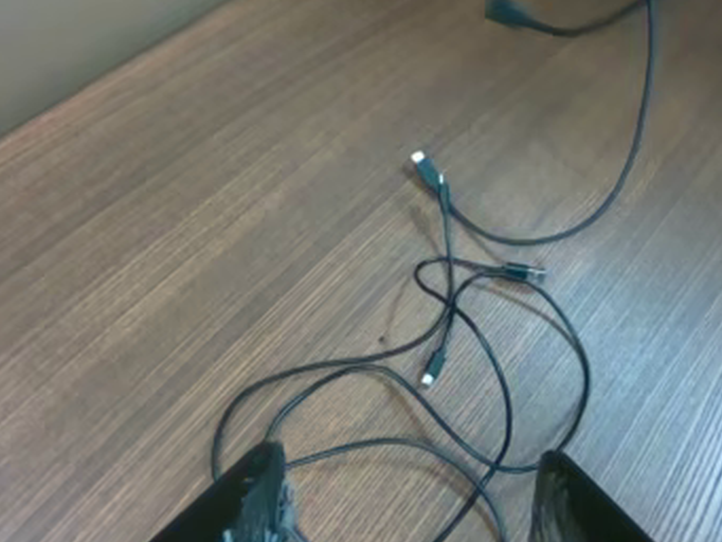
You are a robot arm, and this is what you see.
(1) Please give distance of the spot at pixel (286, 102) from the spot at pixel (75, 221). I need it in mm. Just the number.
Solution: 184
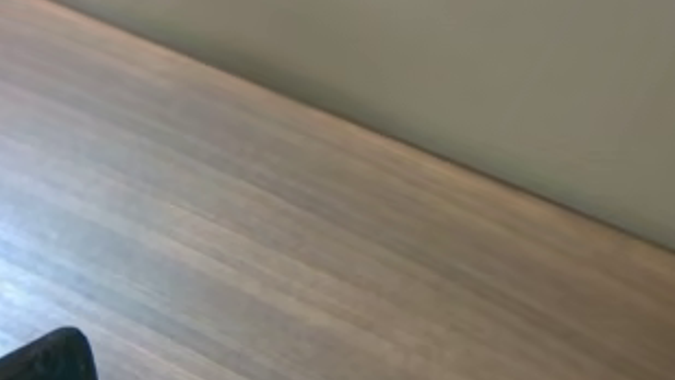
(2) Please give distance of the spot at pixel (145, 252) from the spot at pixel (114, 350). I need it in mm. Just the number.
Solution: 75
